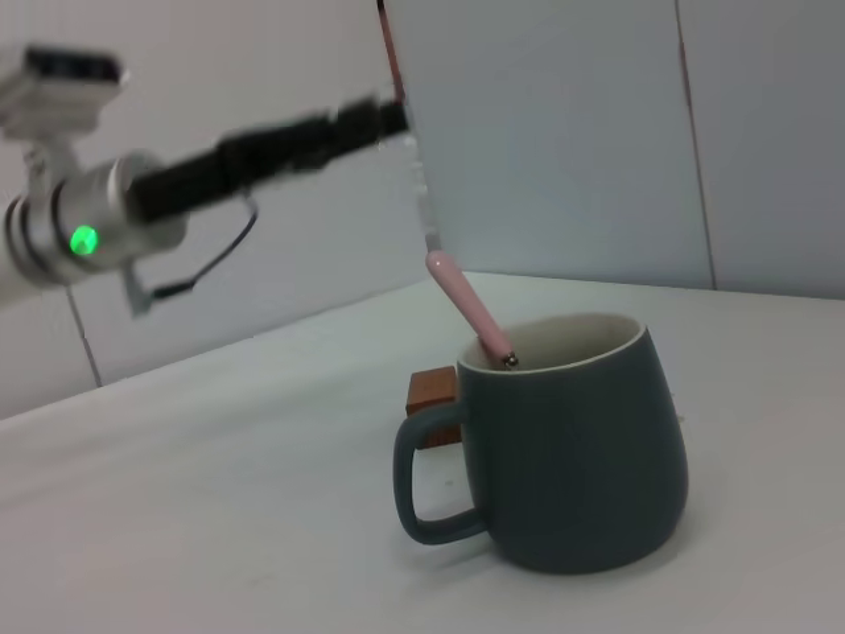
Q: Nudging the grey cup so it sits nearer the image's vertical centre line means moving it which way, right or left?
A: left
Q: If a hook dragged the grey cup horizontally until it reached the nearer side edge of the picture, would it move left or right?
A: right
